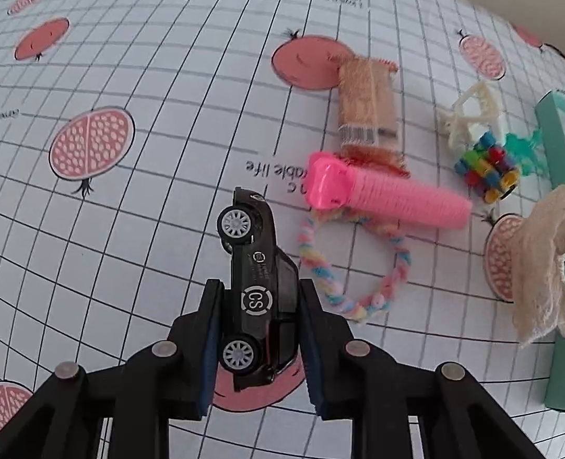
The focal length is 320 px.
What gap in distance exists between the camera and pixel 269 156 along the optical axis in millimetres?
200

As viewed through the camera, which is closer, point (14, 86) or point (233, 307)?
point (233, 307)

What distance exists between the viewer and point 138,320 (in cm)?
16.6

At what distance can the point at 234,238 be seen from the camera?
10.4 cm

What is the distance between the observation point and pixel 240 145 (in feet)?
0.657

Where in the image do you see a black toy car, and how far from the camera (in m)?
[257, 292], 0.101 m

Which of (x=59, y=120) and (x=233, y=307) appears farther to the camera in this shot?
(x=59, y=120)

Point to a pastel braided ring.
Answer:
(354, 271)

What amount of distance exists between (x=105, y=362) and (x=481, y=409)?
0.184 m

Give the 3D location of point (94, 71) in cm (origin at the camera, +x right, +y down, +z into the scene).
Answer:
(-15.6, -13.1, 21.1)

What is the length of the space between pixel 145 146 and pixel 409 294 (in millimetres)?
194

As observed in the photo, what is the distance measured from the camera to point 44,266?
0.167 m

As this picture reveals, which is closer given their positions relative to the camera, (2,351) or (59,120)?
(2,351)

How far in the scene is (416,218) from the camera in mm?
177

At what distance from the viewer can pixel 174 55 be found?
219 mm

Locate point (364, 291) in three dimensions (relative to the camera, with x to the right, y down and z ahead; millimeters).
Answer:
(48, 36, 182)

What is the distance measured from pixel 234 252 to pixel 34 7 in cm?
43.0

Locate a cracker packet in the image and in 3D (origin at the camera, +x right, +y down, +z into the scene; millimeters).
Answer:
(367, 104), at (55, -78, 188)

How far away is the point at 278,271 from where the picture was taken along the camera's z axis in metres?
0.106

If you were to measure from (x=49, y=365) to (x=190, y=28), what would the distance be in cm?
28.2

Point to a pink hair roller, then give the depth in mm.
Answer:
(392,200), 172 mm
